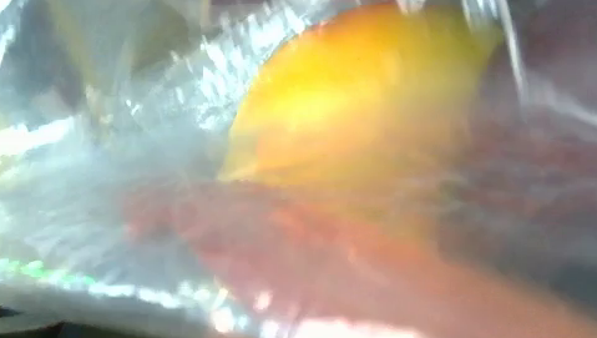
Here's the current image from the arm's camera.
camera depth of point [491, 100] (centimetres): 12.2
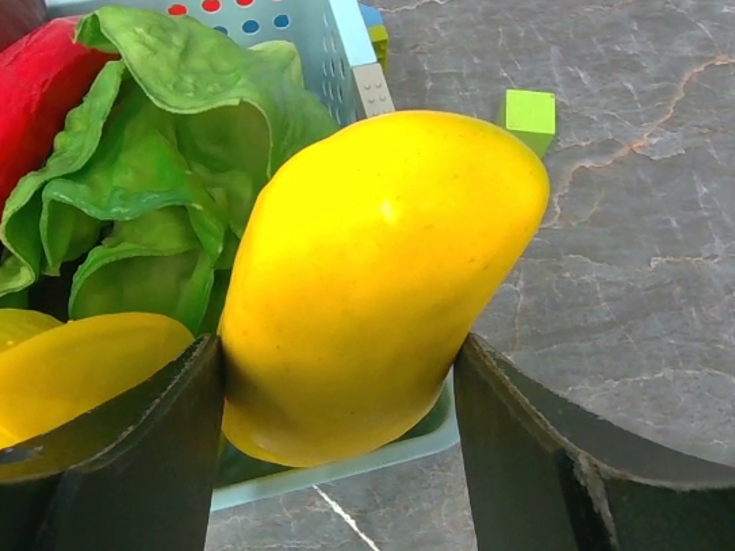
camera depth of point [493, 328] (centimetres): 27.5
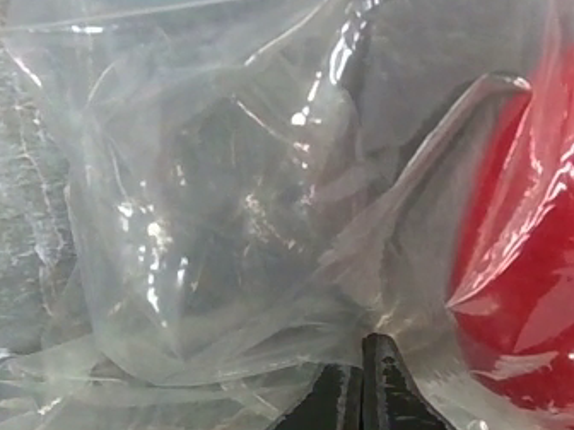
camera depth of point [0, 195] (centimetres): 13.1
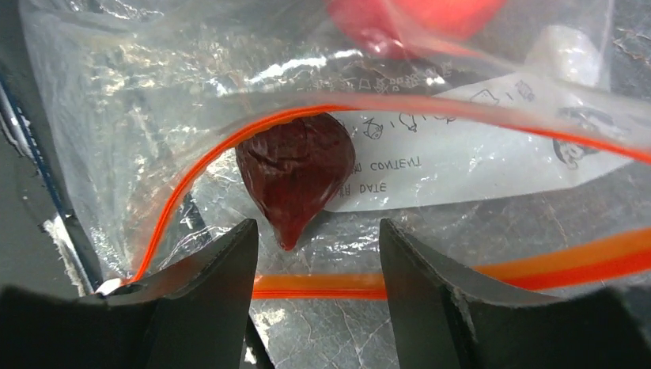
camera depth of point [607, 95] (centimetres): 16.8
